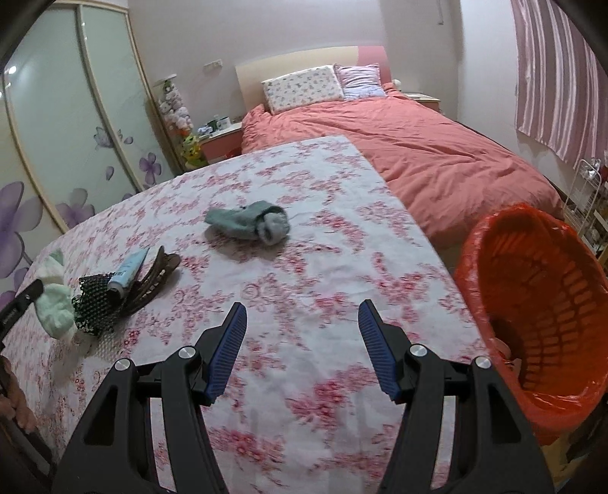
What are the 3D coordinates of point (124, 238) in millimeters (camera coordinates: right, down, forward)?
(-299, -14, 306)

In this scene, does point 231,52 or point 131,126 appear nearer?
point 131,126

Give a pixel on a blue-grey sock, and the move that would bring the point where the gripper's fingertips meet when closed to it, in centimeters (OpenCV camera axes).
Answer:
(247, 224), offset (-5.6, -5.8, 9.4)

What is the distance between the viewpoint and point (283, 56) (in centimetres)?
157.6

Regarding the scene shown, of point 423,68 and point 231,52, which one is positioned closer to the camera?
point 231,52

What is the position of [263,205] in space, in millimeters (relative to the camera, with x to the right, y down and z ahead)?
(-41, -42, 235)

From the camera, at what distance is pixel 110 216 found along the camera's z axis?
40.0 centimetres

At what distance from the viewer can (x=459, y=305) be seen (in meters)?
0.144

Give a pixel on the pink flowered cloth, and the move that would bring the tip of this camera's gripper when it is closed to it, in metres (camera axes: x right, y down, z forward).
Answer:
(304,182), offset (-0.001, -0.121, 0.175)

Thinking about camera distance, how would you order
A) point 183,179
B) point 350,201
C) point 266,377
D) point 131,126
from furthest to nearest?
point 131,126, point 183,179, point 350,201, point 266,377

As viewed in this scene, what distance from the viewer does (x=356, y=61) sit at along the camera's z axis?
1.659 m

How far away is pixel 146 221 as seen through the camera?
1.073 ft

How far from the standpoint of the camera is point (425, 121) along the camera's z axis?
1.167m

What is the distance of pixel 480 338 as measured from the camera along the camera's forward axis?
0.121 m

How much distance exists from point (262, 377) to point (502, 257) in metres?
0.332

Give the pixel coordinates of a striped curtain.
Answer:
(551,76)

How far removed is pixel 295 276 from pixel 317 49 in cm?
228.5

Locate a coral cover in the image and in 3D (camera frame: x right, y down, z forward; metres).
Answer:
(437, 152), at (0.593, -0.420, 0.862)

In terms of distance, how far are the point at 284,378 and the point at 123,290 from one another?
181 mm

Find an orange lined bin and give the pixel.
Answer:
(532,304)

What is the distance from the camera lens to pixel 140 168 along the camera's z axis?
4.628 feet

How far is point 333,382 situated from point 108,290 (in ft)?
0.736
